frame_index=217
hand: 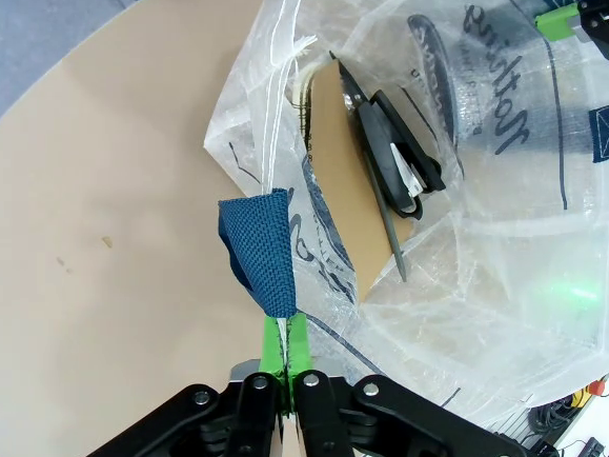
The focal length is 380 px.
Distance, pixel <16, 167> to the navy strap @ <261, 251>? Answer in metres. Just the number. 0.356
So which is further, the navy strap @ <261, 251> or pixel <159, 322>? pixel <159, 322>
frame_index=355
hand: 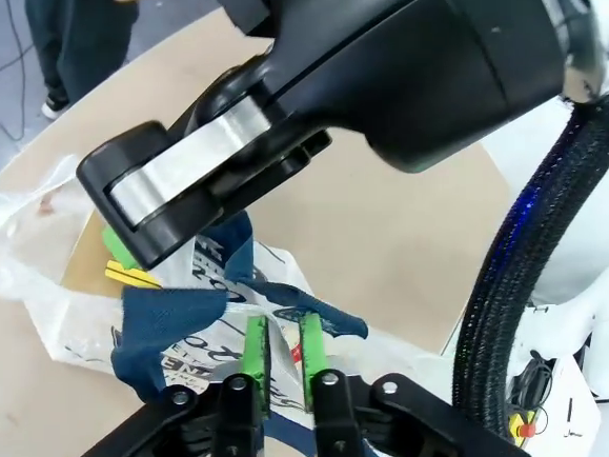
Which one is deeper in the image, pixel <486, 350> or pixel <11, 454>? pixel <11, 454>
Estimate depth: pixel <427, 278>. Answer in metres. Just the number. 0.547
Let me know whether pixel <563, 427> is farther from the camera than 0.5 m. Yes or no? yes
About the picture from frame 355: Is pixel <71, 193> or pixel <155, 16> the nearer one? pixel <71, 193>
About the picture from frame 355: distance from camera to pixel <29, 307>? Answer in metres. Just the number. 0.318
